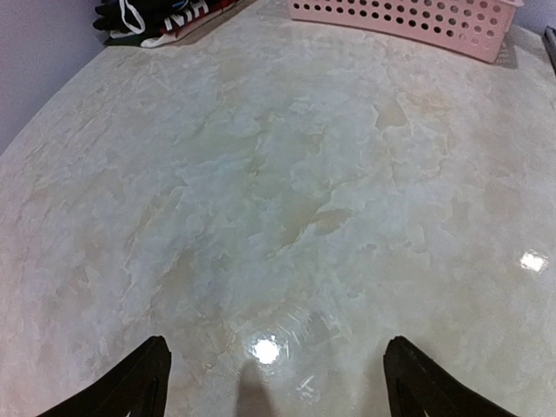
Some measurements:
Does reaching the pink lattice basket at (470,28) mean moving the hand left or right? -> right
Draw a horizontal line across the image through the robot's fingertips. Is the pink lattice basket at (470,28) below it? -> no
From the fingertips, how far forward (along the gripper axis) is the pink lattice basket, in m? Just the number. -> 0.226
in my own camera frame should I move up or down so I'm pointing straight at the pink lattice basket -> up
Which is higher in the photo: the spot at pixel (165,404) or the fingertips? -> the fingertips
